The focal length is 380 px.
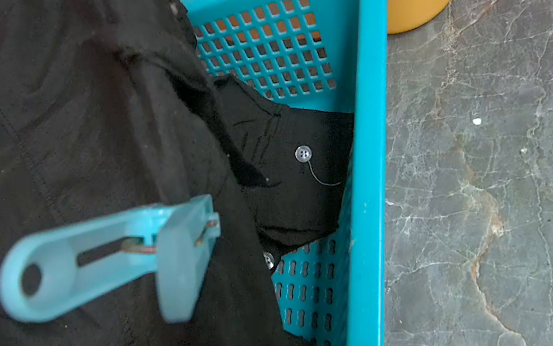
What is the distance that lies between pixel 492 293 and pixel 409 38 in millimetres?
179

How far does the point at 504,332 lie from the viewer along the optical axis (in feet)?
0.724

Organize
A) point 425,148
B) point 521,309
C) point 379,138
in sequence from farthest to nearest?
point 425,148
point 521,309
point 379,138

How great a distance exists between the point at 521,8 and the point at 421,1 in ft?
0.222

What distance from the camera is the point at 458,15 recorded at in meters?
0.298

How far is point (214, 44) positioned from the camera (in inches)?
11.31

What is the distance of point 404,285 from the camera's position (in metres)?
0.246

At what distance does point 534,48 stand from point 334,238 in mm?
173

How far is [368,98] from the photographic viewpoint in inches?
7.06

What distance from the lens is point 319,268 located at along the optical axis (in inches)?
10.54

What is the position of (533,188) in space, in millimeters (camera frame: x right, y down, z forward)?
(145, 8, 241)

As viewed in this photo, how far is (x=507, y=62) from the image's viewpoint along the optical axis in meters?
0.272

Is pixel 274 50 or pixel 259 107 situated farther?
pixel 259 107

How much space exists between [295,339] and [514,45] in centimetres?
23.0

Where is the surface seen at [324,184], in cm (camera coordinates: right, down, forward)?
(3.1, 0.7, 27.1)

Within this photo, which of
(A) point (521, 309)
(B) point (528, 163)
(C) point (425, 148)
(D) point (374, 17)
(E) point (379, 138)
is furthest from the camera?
(C) point (425, 148)

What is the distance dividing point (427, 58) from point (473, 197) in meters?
0.104

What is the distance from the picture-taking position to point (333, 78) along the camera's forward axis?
0.951 ft

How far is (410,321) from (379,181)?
0.115 meters

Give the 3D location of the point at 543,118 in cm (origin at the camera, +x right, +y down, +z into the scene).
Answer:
(15.8, -3.1, 25.2)

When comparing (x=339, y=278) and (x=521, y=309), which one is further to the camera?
(x=339, y=278)

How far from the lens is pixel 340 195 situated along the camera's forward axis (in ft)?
0.874

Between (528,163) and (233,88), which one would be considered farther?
(233,88)
